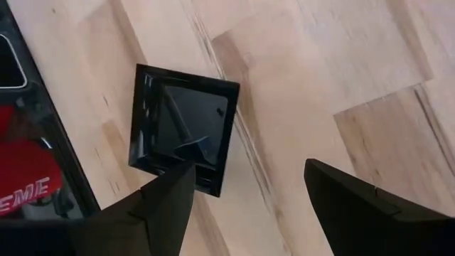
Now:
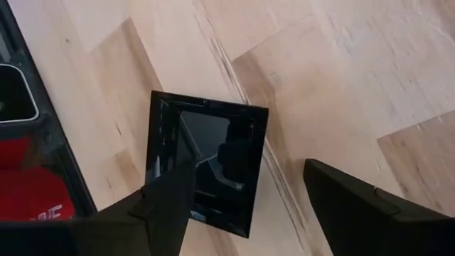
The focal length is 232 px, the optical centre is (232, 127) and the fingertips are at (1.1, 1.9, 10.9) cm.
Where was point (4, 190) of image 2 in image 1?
out of view
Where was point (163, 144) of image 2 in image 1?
[147, 116]
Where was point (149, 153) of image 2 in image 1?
[133, 125]
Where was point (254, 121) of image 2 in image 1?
[228, 95]
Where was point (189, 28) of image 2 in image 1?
[173, 6]
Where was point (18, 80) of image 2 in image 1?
[5, 48]
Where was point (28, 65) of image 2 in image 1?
[14, 33]
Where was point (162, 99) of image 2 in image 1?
[146, 72]
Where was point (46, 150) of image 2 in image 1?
[35, 118]
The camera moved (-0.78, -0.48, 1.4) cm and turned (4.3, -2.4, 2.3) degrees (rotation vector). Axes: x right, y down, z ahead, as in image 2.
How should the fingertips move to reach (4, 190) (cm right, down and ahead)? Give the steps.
Same point in image 1: out of view, so can't triangulate
Depth by eye ≈ 16.7 cm
Right of the camera ≈ -16.6 cm
Down from the camera ≈ 4.6 cm
Offset = (right, down, depth) − fingertips = (-16.6, 4.6, 16.7) − (1.1, 1.9, 10.9) = (-17.7, 2.7, 5.8) cm
Would the fingertips close on that exact spot? no
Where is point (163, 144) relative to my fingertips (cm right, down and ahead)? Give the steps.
Same point in image 1: (147, 116)
Lens distortion: small
With the camera's turn undone = (147, 116) rotated by (-4.3, 2.4, -2.3) degrees = (158, 137)
Disparity in y = 137 − 144 = -7 px, too small to triangulate
Depth by eye ≈ 12.5 cm
Right of the camera = (x − centre x) × depth / focal length = (163 − 232) × 12.5 / 232 = -3.7 cm
Down from the camera = (y − centre y) × depth / focal length = (144 − 127) × 12.5 / 232 = 0.9 cm
Offset = (right, down, depth) − fingertips = (-3.7, 0.9, 12.5) − (1.1, 1.9, 10.9) = (-4.8, -1.0, 1.6) cm
Would the fingertips close on that exact spot? no
